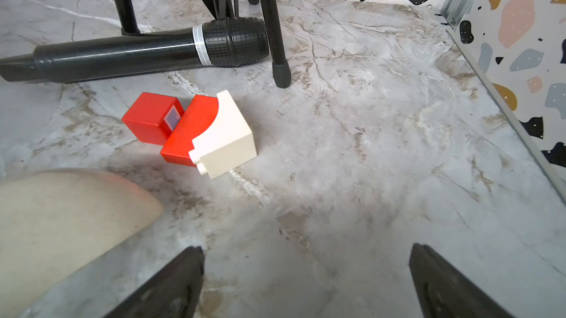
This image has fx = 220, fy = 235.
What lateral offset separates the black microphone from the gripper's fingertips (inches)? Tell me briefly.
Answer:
Estimate: 3.2 inches to the left.
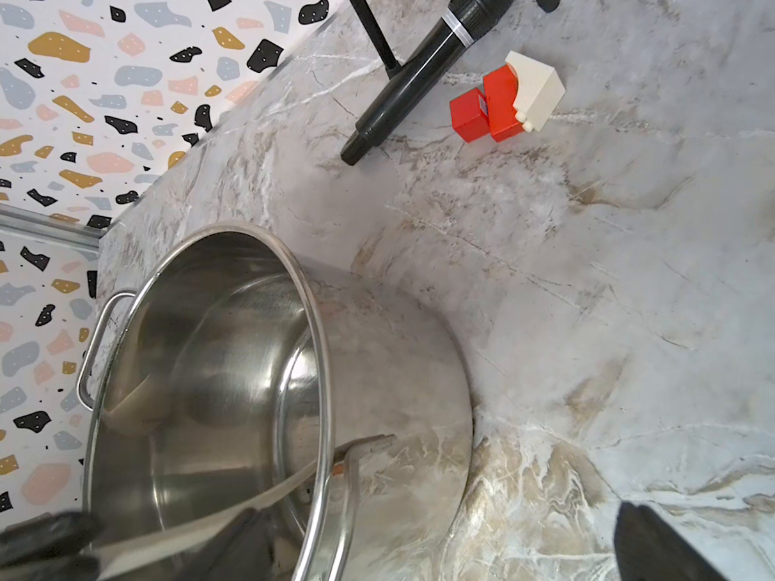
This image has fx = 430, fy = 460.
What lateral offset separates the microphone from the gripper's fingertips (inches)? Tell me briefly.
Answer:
Estimate: 1.0 inches to the right.
